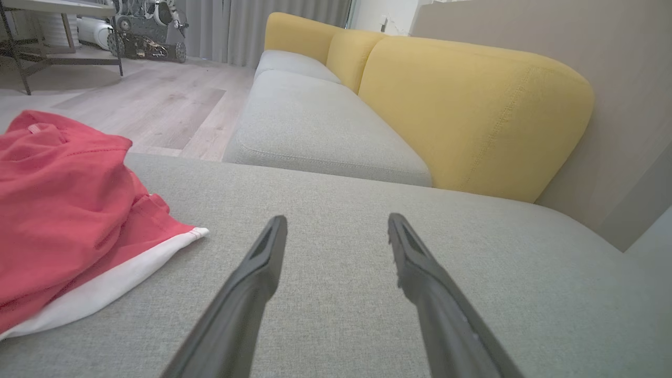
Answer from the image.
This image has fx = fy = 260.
lens-to-point <114, 282> distance (m) = 0.198
lens-to-point <239, 109> distance (m) = 1.833
lens-to-point <459, 134> distance (m) = 0.702
lens-to-point <419, 86> distance (m) = 0.922
